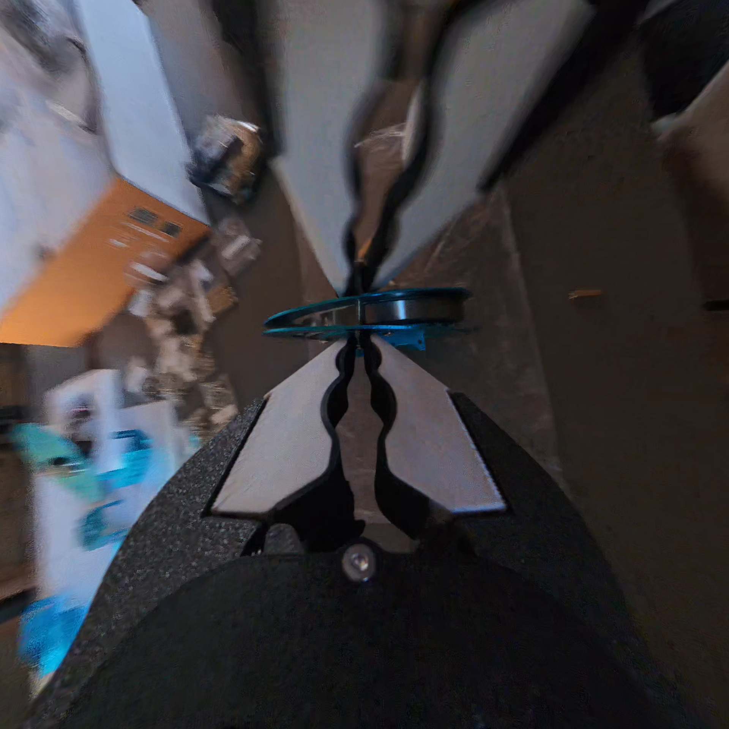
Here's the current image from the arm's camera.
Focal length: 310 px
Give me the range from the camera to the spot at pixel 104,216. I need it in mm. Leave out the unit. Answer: 263
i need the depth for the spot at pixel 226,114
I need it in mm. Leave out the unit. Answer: 322
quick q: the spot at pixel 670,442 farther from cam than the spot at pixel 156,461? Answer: No
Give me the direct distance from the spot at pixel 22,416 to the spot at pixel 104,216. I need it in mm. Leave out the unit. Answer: 2021
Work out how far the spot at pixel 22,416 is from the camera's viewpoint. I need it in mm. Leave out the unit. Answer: 1548
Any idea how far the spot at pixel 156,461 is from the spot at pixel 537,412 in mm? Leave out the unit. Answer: 377
